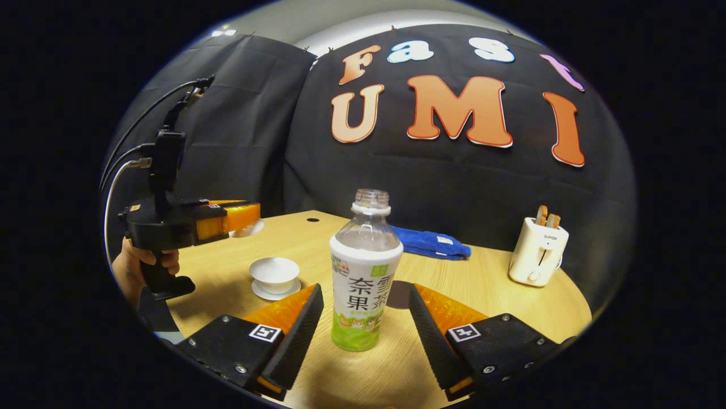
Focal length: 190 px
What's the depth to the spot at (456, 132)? The spot at (456, 132) sits 18.8in from the camera.
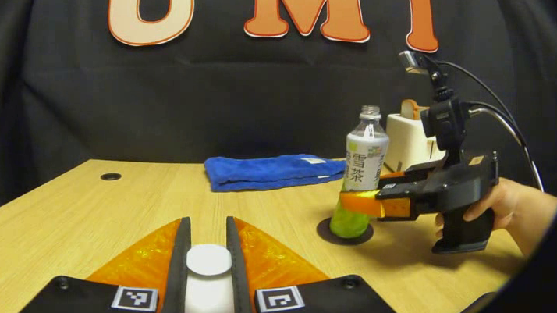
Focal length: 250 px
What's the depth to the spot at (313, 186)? The spot at (313, 186) sits 24.1in from the camera.
